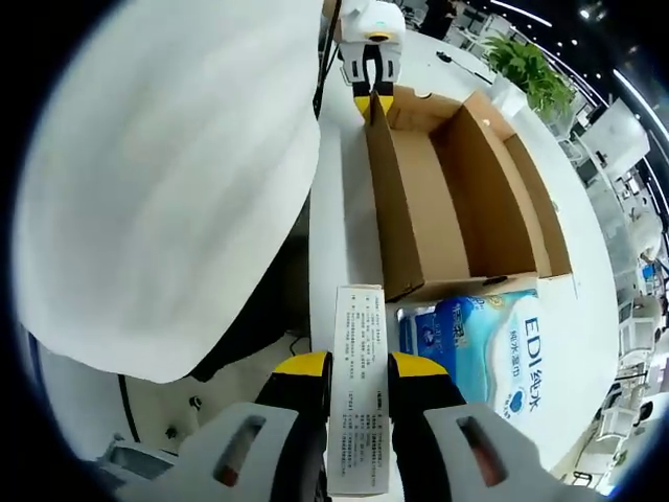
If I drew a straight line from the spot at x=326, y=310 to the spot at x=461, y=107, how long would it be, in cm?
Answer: About 36.9 centimeters, straight-line.
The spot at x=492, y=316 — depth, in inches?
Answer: Around 4.9 inches.
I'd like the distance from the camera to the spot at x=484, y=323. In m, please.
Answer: About 0.123 meters.
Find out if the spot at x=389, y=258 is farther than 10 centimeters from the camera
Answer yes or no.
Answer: Yes.
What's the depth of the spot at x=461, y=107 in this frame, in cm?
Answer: 26.9 centimeters from the camera.
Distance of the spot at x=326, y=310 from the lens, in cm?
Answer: Roughly 22.2 centimeters.
